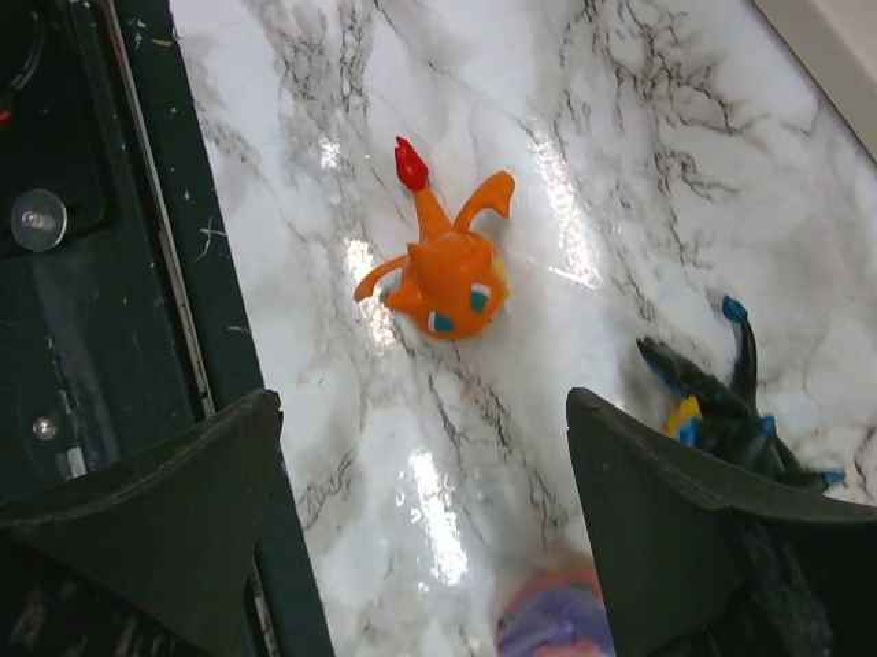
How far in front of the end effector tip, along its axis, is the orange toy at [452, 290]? 4.1 centimeters
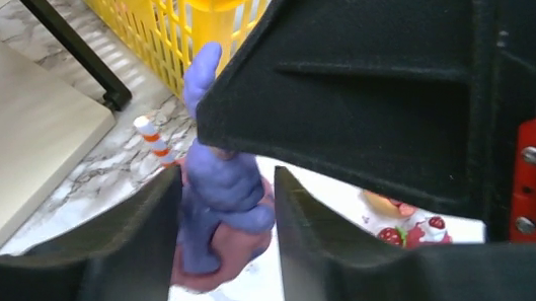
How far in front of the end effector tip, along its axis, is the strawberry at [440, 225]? 7.8 centimeters
